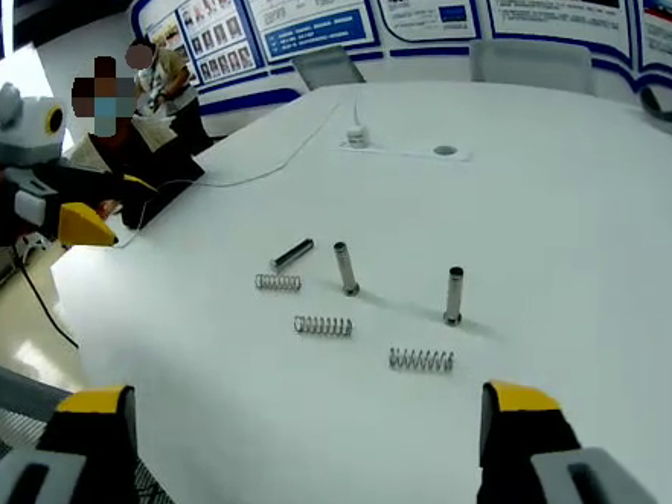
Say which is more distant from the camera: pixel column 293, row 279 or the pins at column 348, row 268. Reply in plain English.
Of pixel column 293, row 279 and the pins at column 348, row 268, the one farther from the camera is pixel column 293, row 279.

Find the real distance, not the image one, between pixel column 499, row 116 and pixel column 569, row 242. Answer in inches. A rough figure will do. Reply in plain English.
From pixel column 499, row 116 to pixel column 569, row 242 it is 17 in.

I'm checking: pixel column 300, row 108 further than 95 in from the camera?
Nope.

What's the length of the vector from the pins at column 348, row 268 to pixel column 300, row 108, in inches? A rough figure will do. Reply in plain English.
distance from the pins at column 348, row 268 to pixel column 300, row 108 is roughly 33 in

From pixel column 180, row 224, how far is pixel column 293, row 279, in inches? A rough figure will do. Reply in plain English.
The real-world distance between pixel column 180, row 224 and pixel column 293, row 279 is approximately 12 in.

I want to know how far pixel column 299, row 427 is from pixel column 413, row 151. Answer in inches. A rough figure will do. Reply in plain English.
Measured point to point, pixel column 299, row 427 and pixel column 413, row 151 are 19 in apart.

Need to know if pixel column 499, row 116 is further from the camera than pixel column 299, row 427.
Yep.

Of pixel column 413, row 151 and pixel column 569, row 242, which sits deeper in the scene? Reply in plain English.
In terms of distance to the camera, between pixel column 413, row 151 and pixel column 569, row 242 the larger belongs to pixel column 413, row 151.

